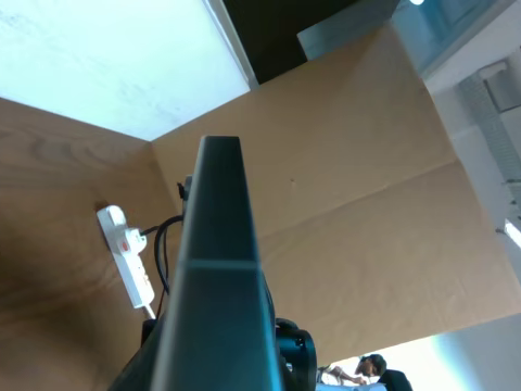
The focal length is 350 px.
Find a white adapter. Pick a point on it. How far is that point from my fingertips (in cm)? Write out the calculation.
Where the fingertips would meet: at (209, 320), depth ~ 9.5 cm
White adapter: at (126, 240), depth ~ 66.0 cm
Forward = object depth - fingertip depth = 66.0 - 9.5 = 56.5 cm
Right of the fingertips ~ -16.1 cm
Down from the fingertips ~ 5.0 cm
Distance = sqrt(forward**2 + right**2 + down**2) = sqrt(56.5**2 + (-16.1)**2 + 5.0**2) = 59.0 cm
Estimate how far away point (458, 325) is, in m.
0.900
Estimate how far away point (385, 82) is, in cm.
93.3
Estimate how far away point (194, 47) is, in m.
0.676
